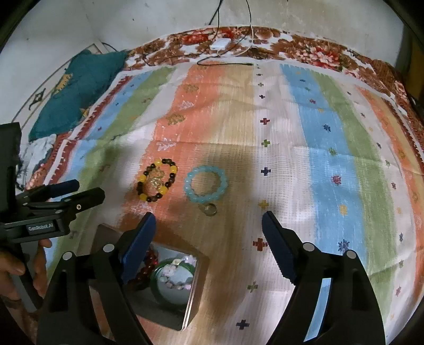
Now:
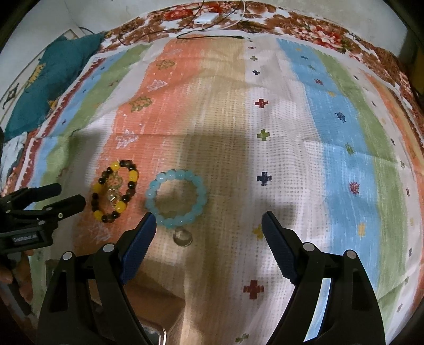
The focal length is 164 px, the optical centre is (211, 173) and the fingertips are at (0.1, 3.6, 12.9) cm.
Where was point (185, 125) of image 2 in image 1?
[211, 137]
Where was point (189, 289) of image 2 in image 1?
[214, 246]
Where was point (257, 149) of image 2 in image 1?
[261, 153]
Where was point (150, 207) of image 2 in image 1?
[187, 190]
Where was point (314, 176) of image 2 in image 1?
[301, 169]
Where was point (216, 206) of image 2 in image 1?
[234, 188]
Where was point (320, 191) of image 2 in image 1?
[306, 180]
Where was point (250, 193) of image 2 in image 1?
[256, 180]
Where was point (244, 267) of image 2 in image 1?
[253, 227]
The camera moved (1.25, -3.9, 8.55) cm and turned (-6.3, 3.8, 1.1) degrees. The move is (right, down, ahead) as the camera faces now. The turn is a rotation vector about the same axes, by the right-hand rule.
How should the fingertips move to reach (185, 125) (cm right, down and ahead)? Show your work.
In image 1: (211, 137)
Lens distortion: small
Without the rotation = (211, 137) rotated by (6.3, -3.8, -1.1) degrees = (199, 118)
Disparity in x = 199 - 185 = 14 px
Pixels from centre = 199 - 211 = -12 px
Depth = (focal length * move right - pixels from centre * move ahead) / disparity = (164 * 1.25 - (-12) * 8.55) / 14 = (205 - (-102.6)) / 14 = 307.6 / 14 = 22.0 cm
Right of the camera ≈ -3.6 cm
Down from the camera ≈ -6.7 cm
From the fingertips = (right, down, depth) - fingertips = (-3.6, -6.7, 22.0) - (0.1, 3.6, 12.9) = (-3.7, -10.3, 9.1) cm
If I closed now, would that point be between the fingertips? no
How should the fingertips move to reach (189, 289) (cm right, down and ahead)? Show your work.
In image 1: (214, 246)
Lens distortion: too large to triangulate
Depth by eye ≈ 13.2 cm
Right of the camera ≈ -2.1 cm
Down from the camera ≈ 11.5 cm
From the fingertips = (right, down, depth) - fingertips = (-2.1, 11.5, 13.2) - (0.1, 3.6, 12.9) = (-2.2, 7.9, 0.3) cm
If I closed now, would that point be between the fingertips? no
